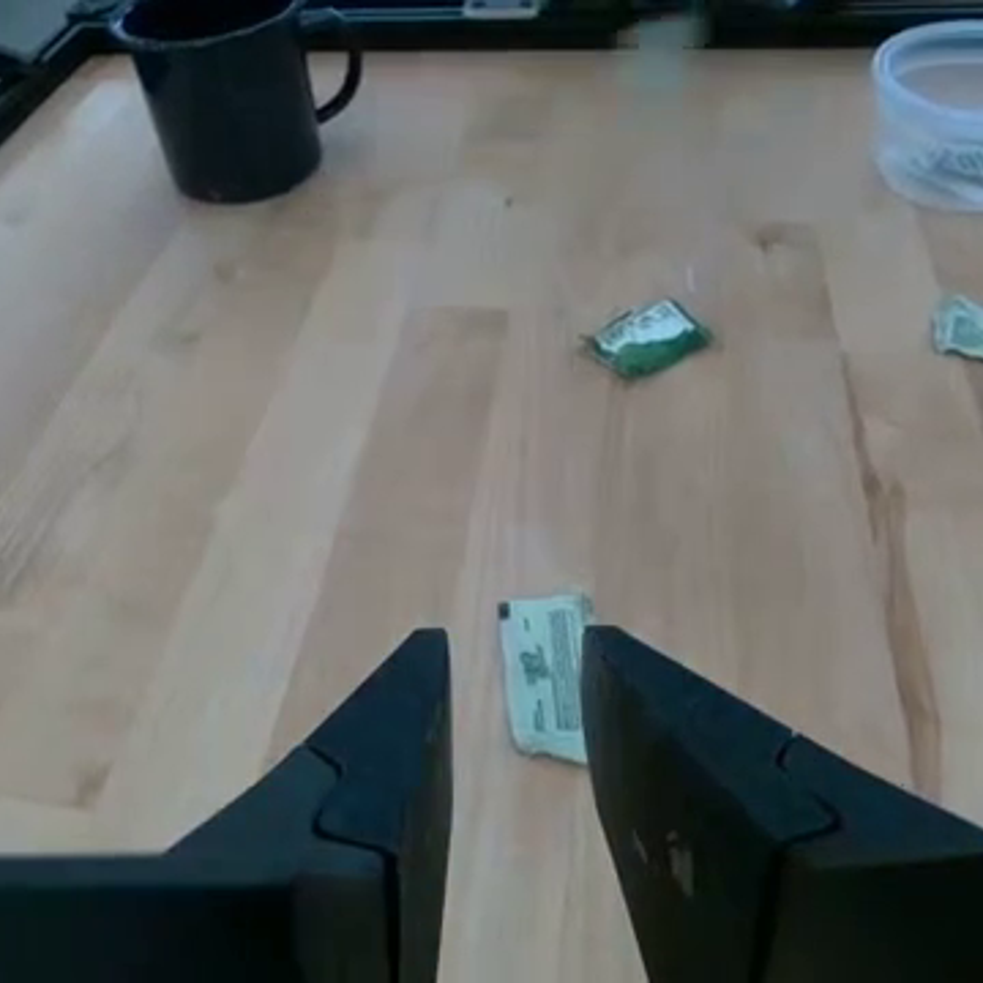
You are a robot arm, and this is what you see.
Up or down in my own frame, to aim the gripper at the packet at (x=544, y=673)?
It's down.
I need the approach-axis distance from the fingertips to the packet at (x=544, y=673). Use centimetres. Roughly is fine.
Something like 15 centimetres.
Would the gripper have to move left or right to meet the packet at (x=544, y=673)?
Should be right.
